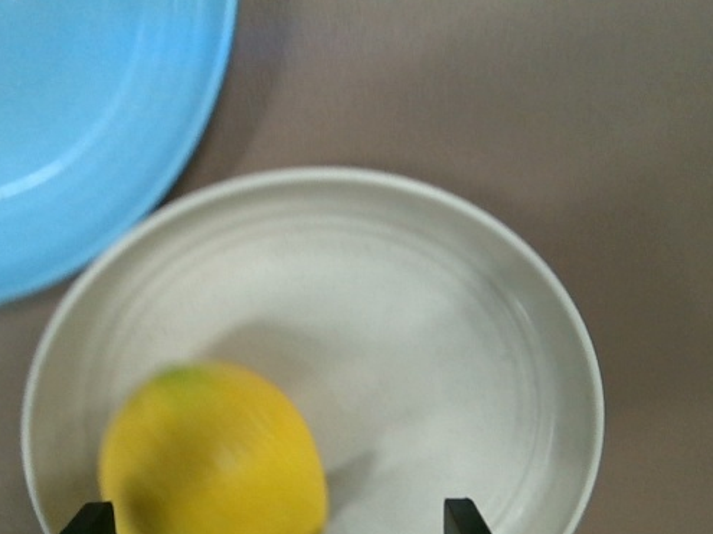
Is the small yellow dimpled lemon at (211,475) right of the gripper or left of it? left
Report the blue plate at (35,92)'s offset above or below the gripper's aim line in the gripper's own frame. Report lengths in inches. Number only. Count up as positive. 5
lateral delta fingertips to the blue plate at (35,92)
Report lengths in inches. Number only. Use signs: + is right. -3
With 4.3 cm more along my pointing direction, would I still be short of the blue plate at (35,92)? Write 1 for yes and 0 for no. 0
